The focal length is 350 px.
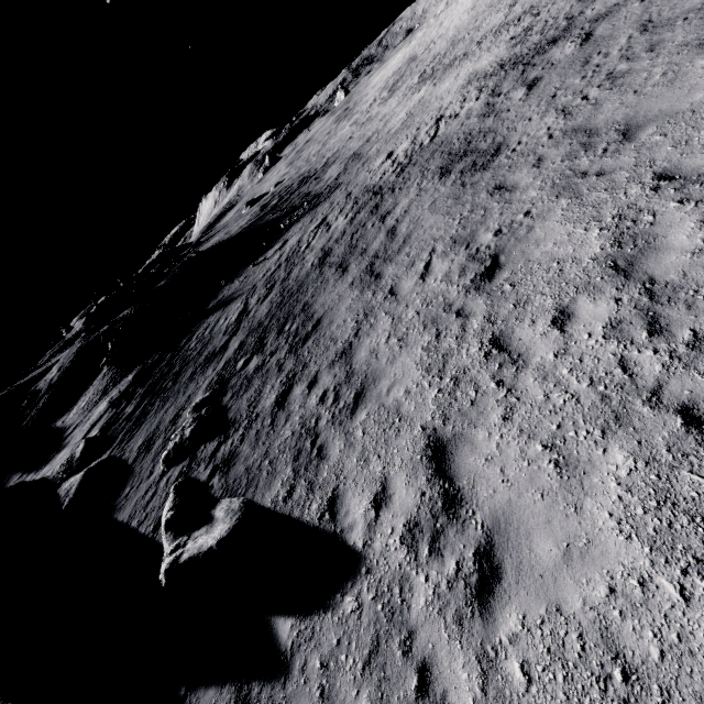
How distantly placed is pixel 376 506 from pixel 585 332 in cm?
419

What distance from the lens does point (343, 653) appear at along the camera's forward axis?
4578 millimetres

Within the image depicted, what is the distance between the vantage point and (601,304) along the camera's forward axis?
17.7 ft

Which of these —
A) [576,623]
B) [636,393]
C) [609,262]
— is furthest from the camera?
[609,262]

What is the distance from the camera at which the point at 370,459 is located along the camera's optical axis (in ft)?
21.0

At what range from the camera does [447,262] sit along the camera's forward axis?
29.3ft

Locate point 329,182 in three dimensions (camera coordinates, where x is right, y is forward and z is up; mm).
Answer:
(-1663, 25953, 12530)

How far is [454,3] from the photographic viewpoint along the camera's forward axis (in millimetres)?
47969

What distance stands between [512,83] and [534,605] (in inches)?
705

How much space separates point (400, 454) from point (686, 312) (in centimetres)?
441

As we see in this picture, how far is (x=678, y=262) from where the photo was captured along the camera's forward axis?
16.5 feet

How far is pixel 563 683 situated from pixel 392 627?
1.93 metres

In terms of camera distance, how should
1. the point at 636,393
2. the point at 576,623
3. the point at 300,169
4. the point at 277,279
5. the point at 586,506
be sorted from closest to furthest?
1. the point at 576,623
2. the point at 586,506
3. the point at 636,393
4. the point at 277,279
5. the point at 300,169

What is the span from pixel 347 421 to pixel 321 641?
12.0ft

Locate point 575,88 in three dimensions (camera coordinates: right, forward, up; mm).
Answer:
(6638, 10438, 7812)

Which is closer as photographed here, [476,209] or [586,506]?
[586,506]

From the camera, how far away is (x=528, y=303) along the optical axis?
637 cm

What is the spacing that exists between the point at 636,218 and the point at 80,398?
92.3 ft

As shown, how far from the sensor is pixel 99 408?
1953 centimetres

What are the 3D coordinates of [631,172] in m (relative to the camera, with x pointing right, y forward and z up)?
(5.39, 6.77, 3.46)

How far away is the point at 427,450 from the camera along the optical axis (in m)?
5.76

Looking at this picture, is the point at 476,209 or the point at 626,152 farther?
the point at 476,209

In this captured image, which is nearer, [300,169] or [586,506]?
[586,506]
